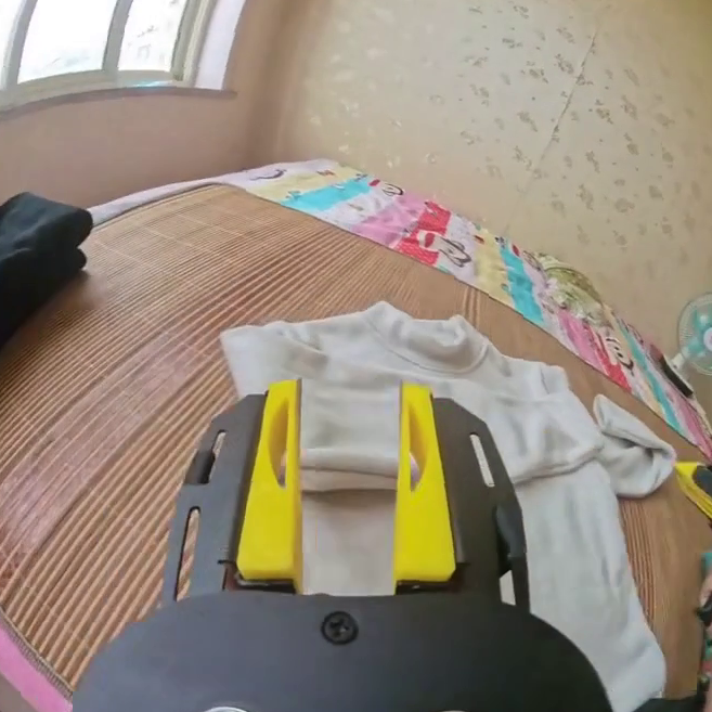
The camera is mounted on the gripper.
Q1. From where the camera sits, does pixel column 125, row 177 lie nearer than pixel column 477, row 205? Write 1 for yes and 0 for no.
A1. 1

Q2. What is the distance between pixel column 596, row 597 and pixel column 546, row 269, measured point to point, in m?
A2. Approx. 1.304 metres.

Q3. distance between pixel column 125, row 177 and pixel column 150, row 183, in m?
A3. Approx. 0.144 metres.

Q4. Can you tell how far pixel column 281, row 119 is from the camera, in m?
A4. Approx. 1.381 metres.

Q5. Of pixel column 150, row 183 and pixel column 367, row 268, which is a longer way from the camera?
A5. Pixel column 150, row 183.

Q6. Which sits in front relative to the camera, pixel column 596, row 597 or pixel column 546, row 269?
A6. Pixel column 596, row 597.

Q7. Based on this photo, what's the distance between pixel column 477, row 205 and pixel column 367, row 268, in m?
A7. Approx. 1.063 metres.

